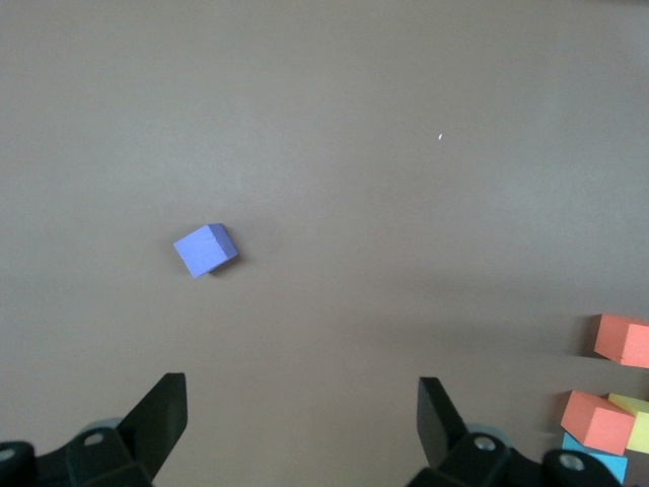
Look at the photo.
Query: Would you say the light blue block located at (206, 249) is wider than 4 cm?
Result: yes
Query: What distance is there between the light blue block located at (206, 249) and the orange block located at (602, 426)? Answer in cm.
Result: 63.6 cm
